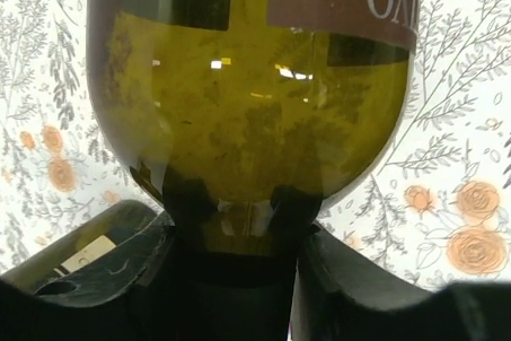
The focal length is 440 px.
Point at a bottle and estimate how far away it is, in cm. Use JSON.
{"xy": [254, 2], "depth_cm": 7.7}
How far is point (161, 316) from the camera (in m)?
0.091
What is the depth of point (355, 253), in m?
0.097
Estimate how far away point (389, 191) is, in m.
0.335
